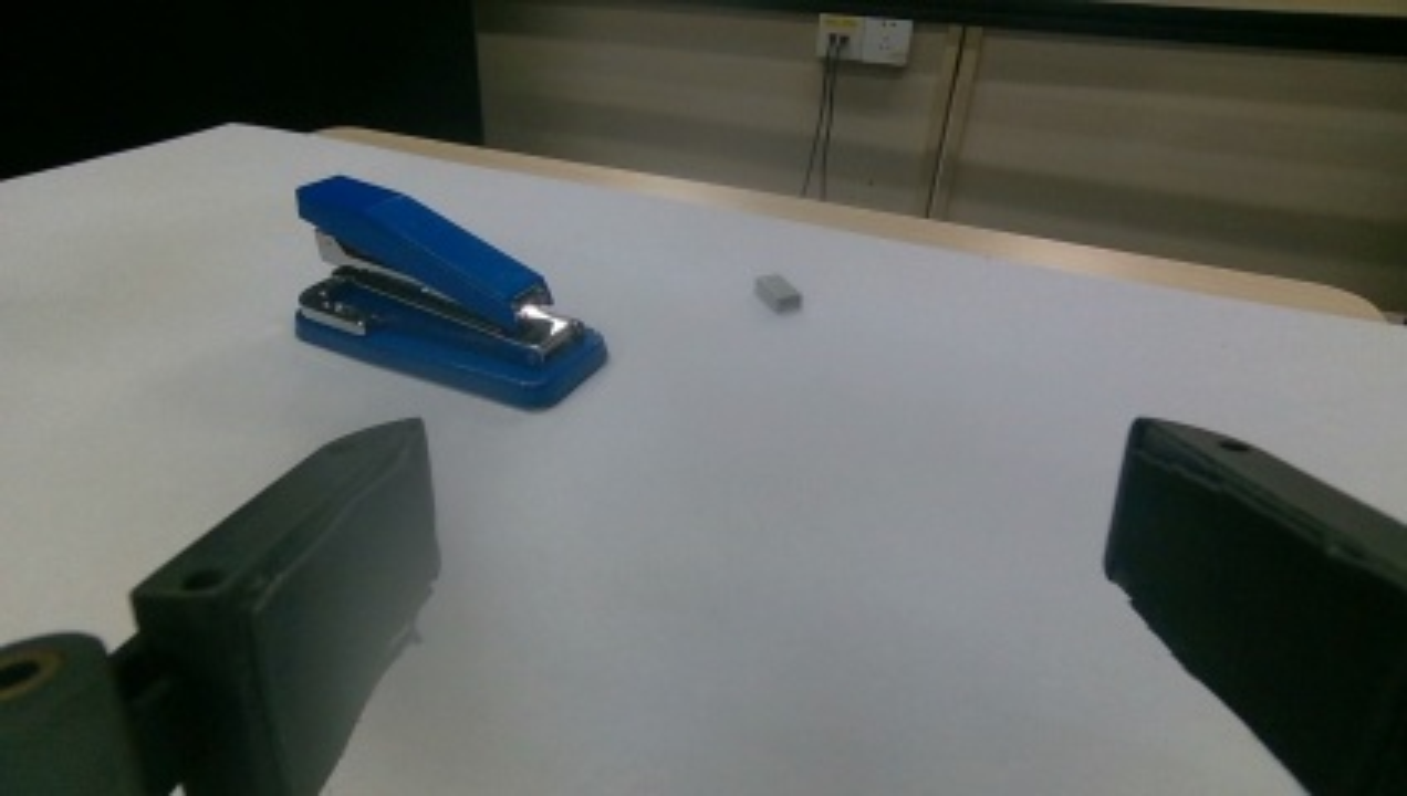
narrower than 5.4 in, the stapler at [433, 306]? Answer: Yep
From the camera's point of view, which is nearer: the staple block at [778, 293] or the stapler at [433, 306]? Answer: The stapler
